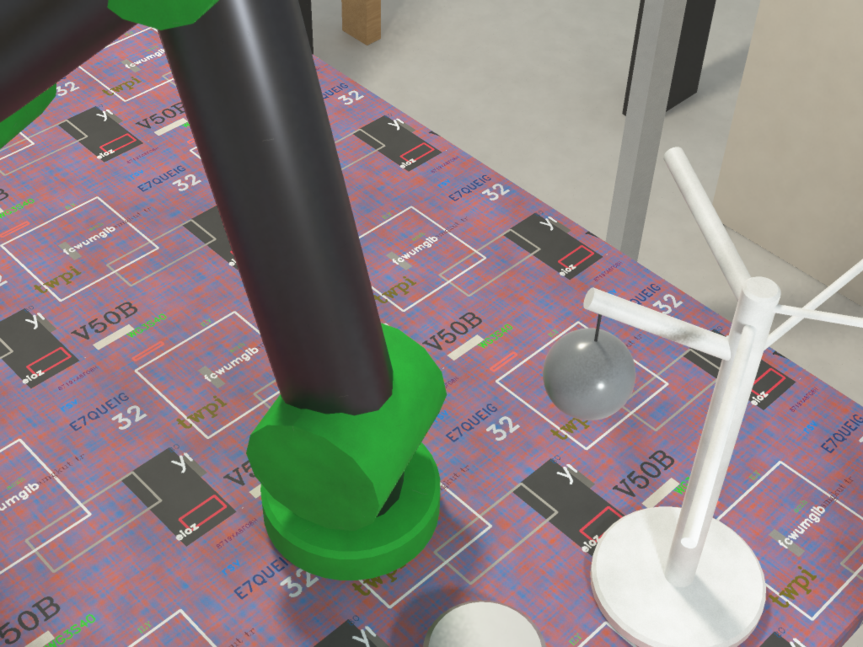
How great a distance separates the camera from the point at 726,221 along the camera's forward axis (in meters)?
2.619

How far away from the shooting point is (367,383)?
840 millimetres

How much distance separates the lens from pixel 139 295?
3.726 feet

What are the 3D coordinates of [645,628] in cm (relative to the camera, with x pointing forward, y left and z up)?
(89.1, -15.1, -21.5)

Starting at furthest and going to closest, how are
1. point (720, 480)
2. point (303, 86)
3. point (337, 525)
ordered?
point (337, 525) → point (720, 480) → point (303, 86)

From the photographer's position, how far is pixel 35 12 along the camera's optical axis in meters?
0.654

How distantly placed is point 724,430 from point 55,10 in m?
0.412

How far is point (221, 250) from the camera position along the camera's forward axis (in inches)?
46.49

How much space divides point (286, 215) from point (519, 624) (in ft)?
1.087

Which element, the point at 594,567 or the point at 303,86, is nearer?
the point at 303,86

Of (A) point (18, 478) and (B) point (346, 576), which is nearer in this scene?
(B) point (346, 576)

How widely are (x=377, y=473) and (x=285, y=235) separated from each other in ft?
0.610

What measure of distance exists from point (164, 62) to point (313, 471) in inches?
27.49

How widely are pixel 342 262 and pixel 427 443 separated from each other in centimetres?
28.2

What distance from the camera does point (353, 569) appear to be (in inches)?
36.00

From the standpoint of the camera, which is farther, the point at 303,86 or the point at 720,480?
the point at 720,480

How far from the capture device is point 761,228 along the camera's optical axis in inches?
100.74

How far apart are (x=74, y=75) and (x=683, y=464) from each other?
0.792 meters

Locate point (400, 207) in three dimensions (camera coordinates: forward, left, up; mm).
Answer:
(1232, 30, 113)

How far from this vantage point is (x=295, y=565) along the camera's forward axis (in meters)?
0.932

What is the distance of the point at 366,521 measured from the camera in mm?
872

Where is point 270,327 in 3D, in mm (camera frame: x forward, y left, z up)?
(804, 102, -2)

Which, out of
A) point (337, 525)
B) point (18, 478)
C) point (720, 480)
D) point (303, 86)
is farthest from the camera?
point (18, 478)
